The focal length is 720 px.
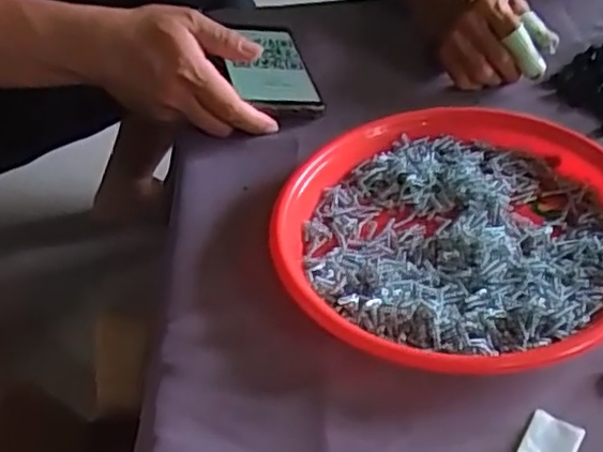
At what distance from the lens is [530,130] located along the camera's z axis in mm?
520

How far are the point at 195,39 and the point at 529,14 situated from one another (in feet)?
0.88

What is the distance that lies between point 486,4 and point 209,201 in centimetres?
26.8

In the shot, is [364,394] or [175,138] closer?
[364,394]

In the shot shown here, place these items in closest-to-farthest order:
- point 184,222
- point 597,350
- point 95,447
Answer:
1. point 597,350
2. point 184,222
3. point 95,447

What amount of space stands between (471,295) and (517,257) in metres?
0.04

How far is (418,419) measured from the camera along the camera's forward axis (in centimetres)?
37.8

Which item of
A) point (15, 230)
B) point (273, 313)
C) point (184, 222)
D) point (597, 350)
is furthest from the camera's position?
point (15, 230)

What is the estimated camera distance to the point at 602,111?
0.54 m

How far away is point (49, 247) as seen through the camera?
1.32m

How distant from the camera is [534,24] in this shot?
1.852ft

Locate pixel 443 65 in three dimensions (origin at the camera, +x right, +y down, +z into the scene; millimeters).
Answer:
(121, -136, 604)

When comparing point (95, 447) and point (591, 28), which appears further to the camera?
point (95, 447)

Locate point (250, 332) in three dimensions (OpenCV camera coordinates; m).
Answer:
(-0.031, 0.064, 0.438)

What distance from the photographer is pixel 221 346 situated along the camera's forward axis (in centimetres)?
43.5

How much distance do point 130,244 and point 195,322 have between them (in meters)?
0.88

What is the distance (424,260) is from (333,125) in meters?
0.17

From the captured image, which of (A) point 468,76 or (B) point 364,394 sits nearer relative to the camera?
(B) point 364,394

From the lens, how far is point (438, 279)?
1.430 ft

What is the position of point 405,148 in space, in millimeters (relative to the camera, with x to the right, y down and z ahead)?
(77, -58, 532)

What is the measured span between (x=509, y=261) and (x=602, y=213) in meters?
0.08

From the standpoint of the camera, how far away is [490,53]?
1.845ft

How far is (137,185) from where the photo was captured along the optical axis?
1.25m
